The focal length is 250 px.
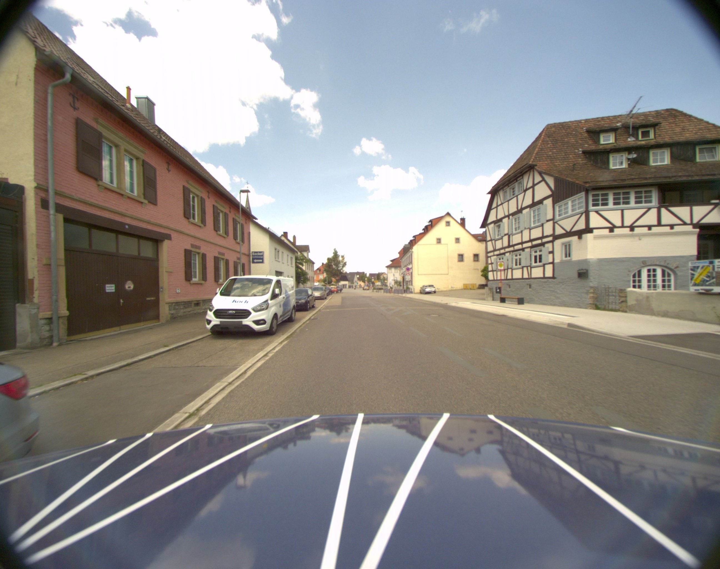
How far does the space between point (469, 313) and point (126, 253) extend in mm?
16602

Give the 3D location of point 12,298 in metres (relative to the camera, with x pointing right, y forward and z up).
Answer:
(-8.29, 6.00, -0.27)

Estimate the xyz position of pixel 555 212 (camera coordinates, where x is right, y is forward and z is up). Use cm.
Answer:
(1105, 1443, 424)

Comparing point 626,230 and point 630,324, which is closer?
point 630,324

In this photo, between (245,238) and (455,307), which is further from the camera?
(245,238)

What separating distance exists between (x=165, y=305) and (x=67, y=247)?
3.99m

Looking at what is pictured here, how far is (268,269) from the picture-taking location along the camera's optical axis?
1039 inches

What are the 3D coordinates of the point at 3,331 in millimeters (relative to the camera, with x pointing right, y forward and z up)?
(-8250, 5834, -1016)

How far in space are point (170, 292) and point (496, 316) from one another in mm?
15587

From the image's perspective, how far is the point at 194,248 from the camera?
13195 millimetres

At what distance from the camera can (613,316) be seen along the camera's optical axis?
10523 millimetres

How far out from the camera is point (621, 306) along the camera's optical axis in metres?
10.8

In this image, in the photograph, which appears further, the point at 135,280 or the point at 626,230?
the point at 626,230

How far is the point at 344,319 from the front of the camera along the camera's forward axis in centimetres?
1257

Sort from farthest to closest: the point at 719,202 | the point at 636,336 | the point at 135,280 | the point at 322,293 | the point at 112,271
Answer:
the point at 322,293 > the point at 719,202 > the point at 135,280 > the point at 112,271 > the point at 636,336

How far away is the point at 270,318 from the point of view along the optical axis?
788 centimetres

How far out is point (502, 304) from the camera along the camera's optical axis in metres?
17.2

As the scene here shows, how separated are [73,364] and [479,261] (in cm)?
4671

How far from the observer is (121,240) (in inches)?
358

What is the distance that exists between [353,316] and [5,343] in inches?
439

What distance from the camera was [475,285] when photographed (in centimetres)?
3843

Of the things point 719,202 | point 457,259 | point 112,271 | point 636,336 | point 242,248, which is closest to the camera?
point 636,336

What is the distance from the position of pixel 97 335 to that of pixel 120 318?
1.03 m
